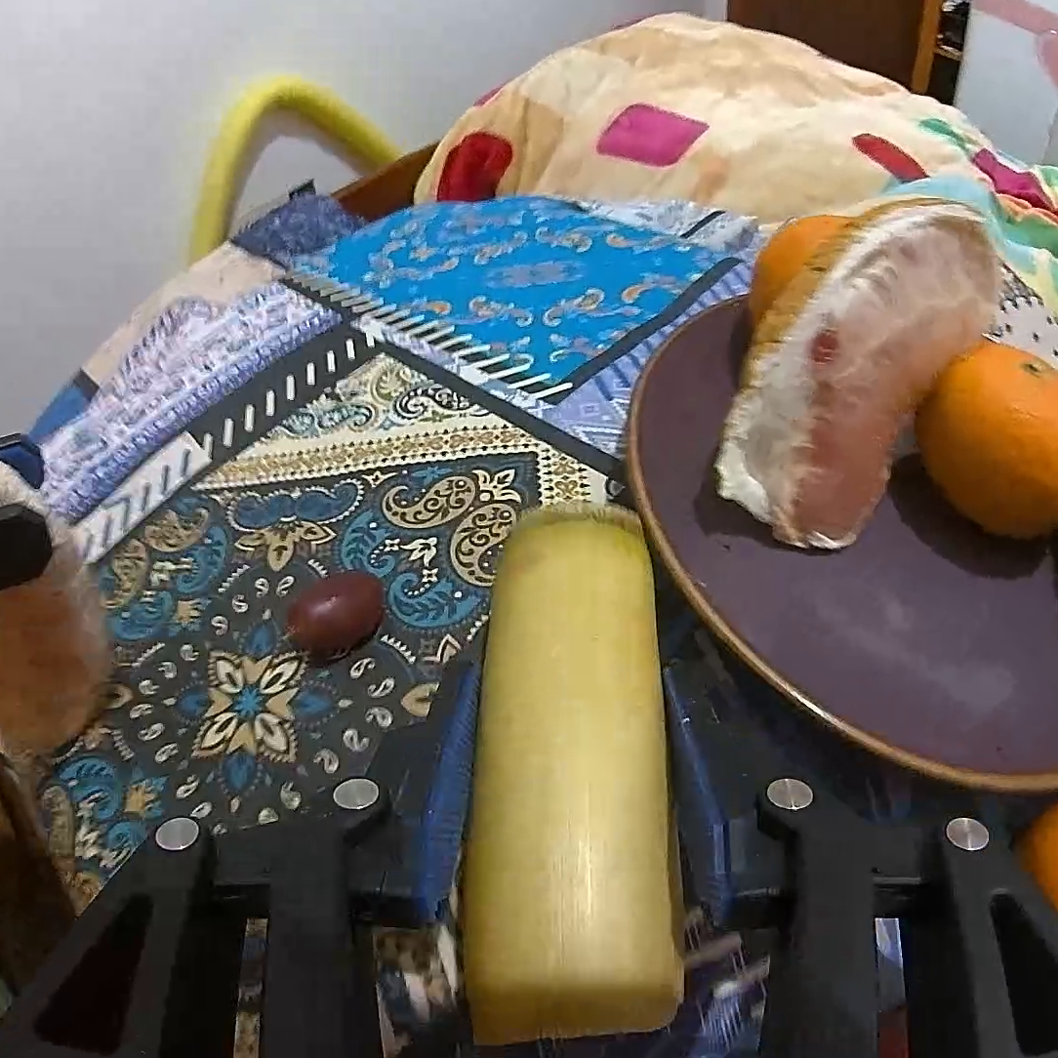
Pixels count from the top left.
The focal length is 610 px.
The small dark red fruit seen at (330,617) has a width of 1.9 cm.
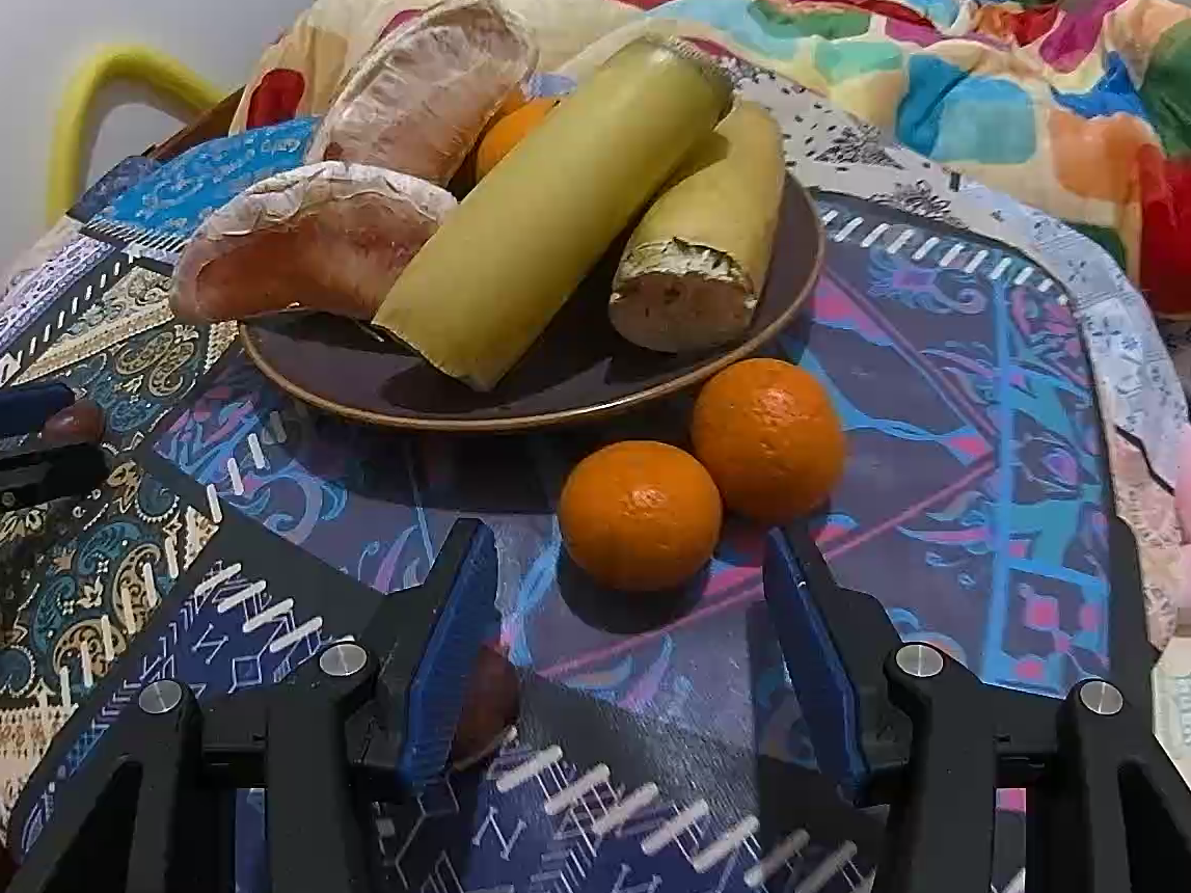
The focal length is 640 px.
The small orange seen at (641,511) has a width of 3.2 cm.
